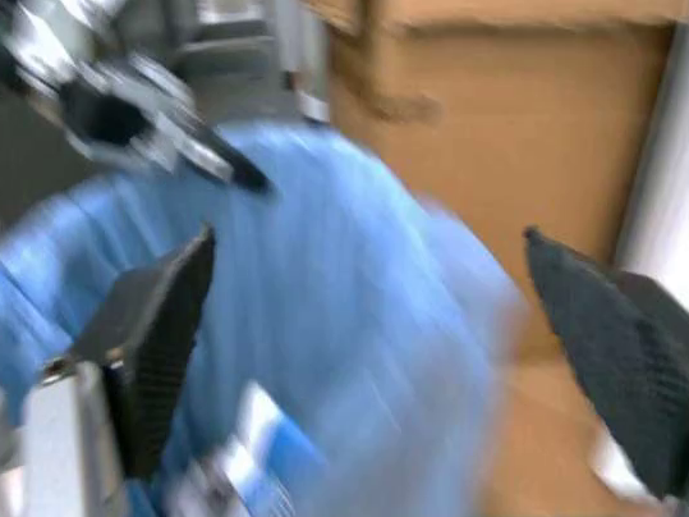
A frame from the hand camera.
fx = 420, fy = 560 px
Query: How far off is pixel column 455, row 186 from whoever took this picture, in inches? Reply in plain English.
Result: Around 21.3 in.
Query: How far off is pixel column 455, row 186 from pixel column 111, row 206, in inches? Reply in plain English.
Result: The distance is about 16.1 in.
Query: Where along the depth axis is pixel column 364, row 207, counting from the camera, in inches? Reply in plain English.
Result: The camera is 10.0 in from pixel column 364, row 207.
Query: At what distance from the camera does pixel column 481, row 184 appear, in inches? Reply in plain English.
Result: I'd say 21.4 in.
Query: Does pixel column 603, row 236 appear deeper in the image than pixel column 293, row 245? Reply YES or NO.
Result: YES
